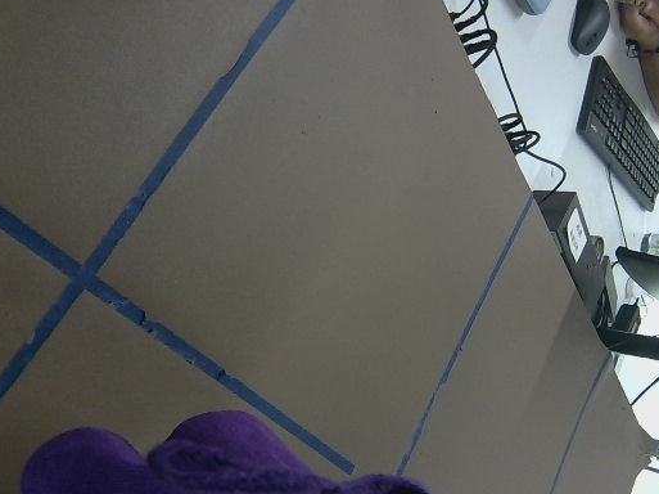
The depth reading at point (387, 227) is 55 cm.
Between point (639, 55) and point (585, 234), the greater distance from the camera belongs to point (639, 55).
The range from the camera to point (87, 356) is 36 cm.
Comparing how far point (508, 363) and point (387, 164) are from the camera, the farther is point (508, 363).
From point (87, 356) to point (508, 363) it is 55 cm.
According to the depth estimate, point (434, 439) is 65 cm from the camera.
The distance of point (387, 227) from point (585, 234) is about 55 cm.
